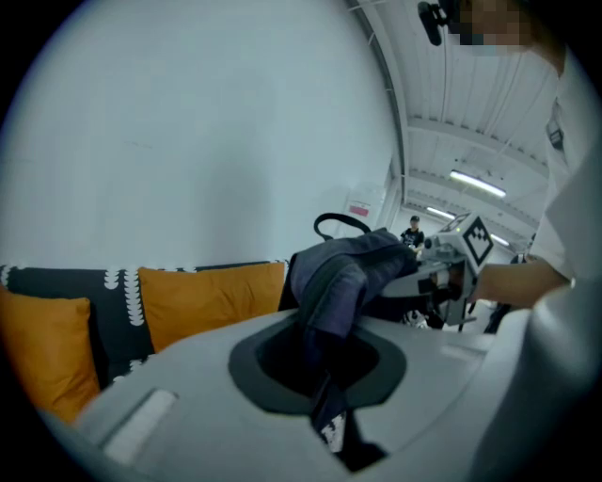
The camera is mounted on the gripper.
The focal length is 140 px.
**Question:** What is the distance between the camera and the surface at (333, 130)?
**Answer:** ~77.9 centimetres

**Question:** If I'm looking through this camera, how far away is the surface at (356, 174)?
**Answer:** ~116.0 centimetres

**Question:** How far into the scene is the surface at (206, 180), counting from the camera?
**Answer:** ~41.4 centimetres

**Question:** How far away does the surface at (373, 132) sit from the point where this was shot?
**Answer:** ~118.5 centimetres

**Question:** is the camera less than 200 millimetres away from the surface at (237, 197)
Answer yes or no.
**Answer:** no

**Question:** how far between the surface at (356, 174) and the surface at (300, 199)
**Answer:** ~70.3 centimetres

